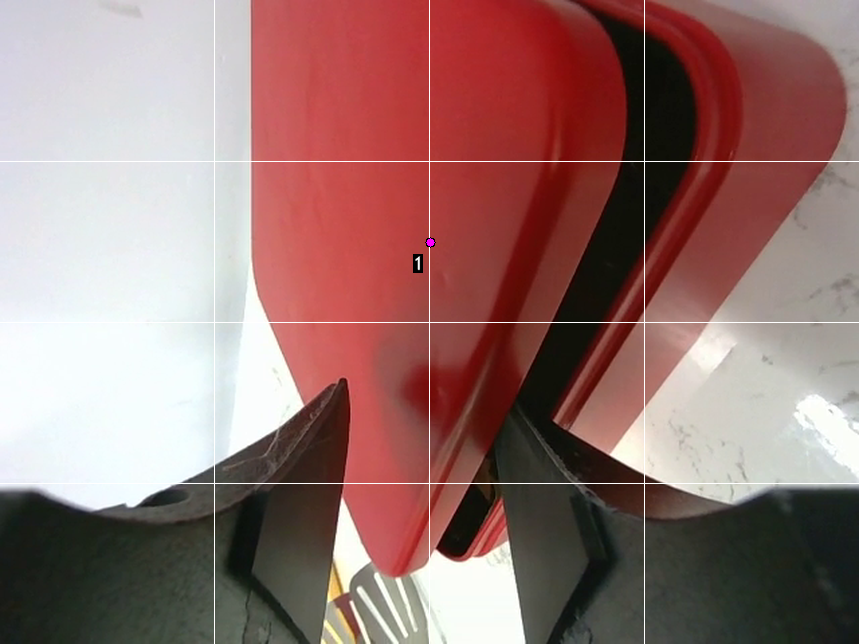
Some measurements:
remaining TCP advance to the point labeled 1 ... 0.8 cm
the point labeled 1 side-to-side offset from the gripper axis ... Right by 0.3 cm
